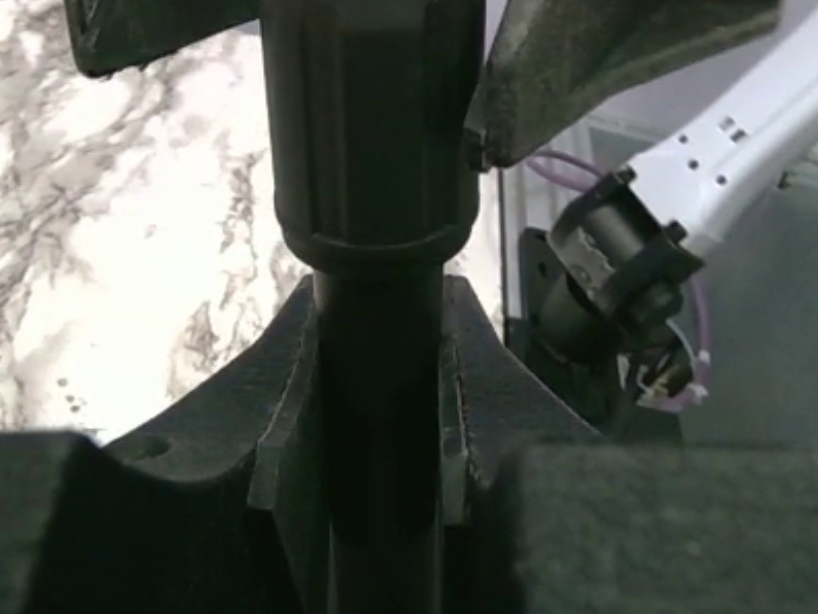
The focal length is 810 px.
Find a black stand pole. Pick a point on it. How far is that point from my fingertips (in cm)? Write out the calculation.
Where the fingertips would meet: pixel (390, 295), depth ≈ 14.9 cm
Black stand pole: pixel (371, 13), depth ≈ 7.6 cm
Ahead = object depth - fingertip depth = 7.6 - 14.9 = -7.3 cm
Right of the fingertips ≈ 0.2 cm
Down from the fingertips ≈ -3.6 cm
Total distance = √(ahead² + right² + down²) = √((-7.3)² + 0.2² + (-3.6)²) = 8.1 cm
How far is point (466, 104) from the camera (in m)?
0.088
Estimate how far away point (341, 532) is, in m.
0.084
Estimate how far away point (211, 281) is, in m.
0.542
